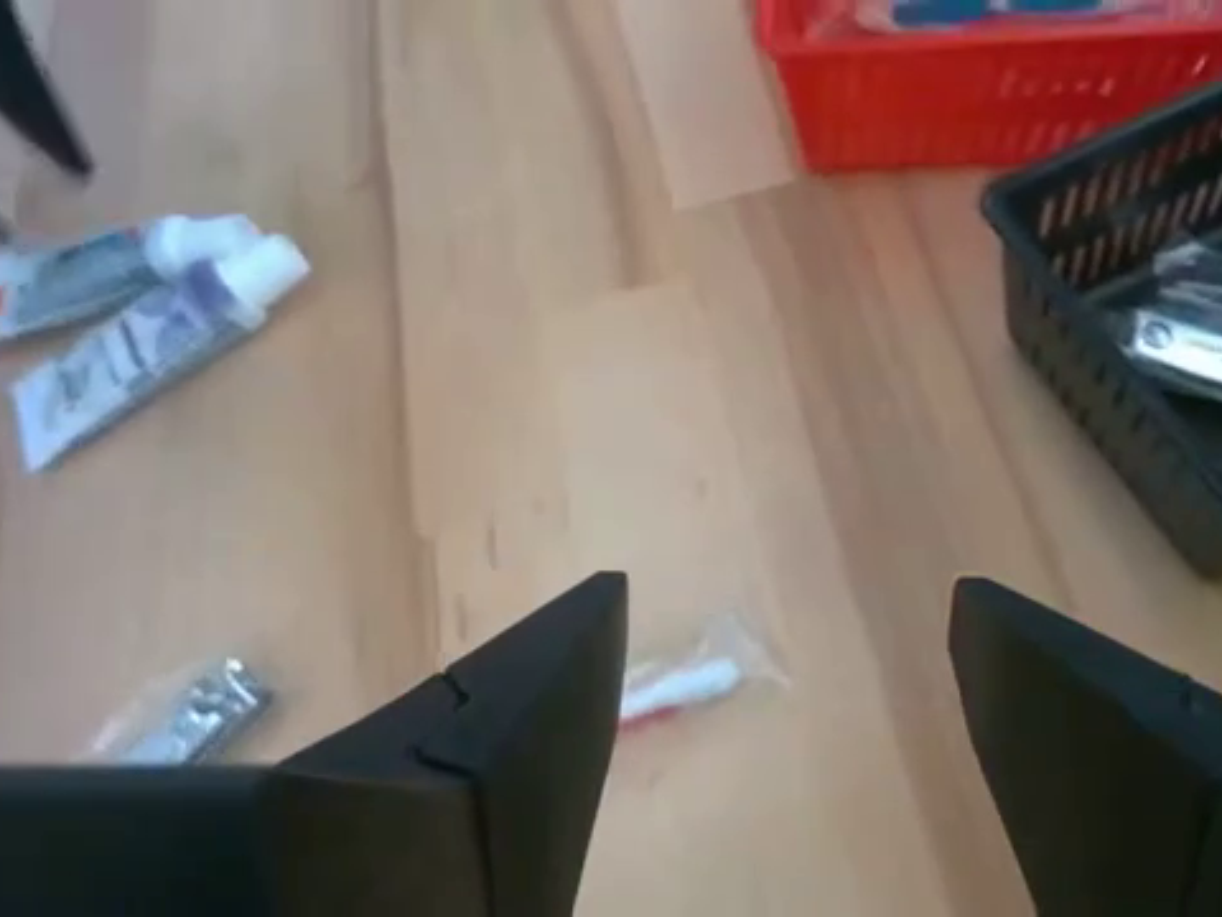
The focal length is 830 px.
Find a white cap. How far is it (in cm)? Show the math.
Position in the image: (263, 271)
Opposite edges: (233, 295), (307, 260)
Size in the image = sqrt((307 - 233)^2 + (295 - 260)^2) = 82 px
True size: about 2.4 cm
Distance from the camera = focal length * true size / size in the image = 830 * 2.4 / 82 = 24.3 cm
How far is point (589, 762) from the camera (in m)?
0.085
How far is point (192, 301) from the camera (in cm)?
24.8
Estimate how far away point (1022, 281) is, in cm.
20.1
